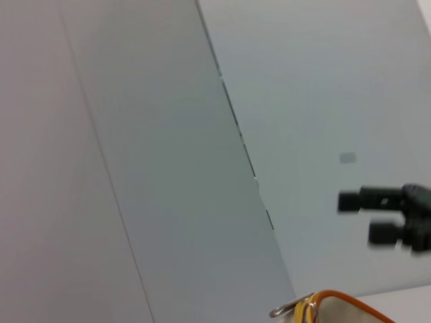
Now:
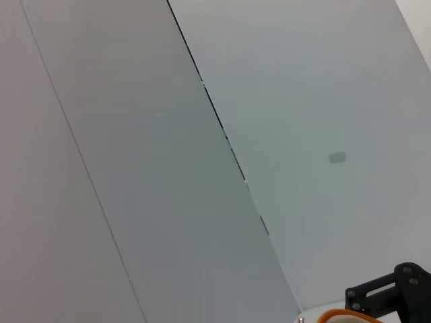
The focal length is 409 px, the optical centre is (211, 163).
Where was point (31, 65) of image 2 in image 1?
[58, 47]
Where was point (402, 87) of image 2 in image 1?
[418, 95]
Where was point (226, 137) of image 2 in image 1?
[240, 134]
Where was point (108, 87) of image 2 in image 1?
[129, 74]
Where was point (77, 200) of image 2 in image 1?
[91, 179]
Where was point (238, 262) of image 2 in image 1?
[241, 254]
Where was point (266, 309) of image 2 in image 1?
[265, 303]
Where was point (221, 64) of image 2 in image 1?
[240, 60]
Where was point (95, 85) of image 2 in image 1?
[117, 71]
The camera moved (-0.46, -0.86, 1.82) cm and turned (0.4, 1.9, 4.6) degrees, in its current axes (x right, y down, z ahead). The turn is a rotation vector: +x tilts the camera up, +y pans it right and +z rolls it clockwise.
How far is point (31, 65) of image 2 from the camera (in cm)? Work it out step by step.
Match in image 1: (58, 47)
Lens distortion: small
Without the rotation = (58, 47) rotated by (-0.4, -1.9, -4.6) degrees = (34, 62)
Shift in x = 34 − 31 = 3 px, too small to triangulate
Depth ≈ 53.4 cm
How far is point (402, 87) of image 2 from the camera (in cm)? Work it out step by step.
Match in image 1: (418, 95)
Lens distortion: small
Without the rotation = (418, 95) rotated by (-0.4, -1.9, -4.6) degrees = (395, 83)
Shift in x = 395 − 402 = -7 px, too small to triangulate
Depth ≈ 75.4 cm
